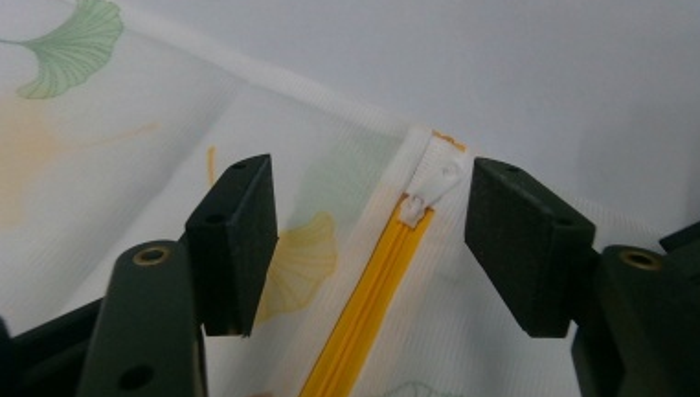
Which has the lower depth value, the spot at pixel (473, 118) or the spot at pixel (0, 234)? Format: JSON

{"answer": "spot at pixel (0, 234)"}

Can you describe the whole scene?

Two dark gripper fingers reach in from the left and right over a whitish, finely ribbed fabric item printed with green and yellow fan-shaped leaves. Between them is a yellow-orange zipper with a pale pull near its upper end. The item rests on a plain, light surface.

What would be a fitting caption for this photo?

A robot gripper hovers over a zipper on pale, leaf-patterned fabric.

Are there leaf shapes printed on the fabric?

Yes, fan-shaped leaves.

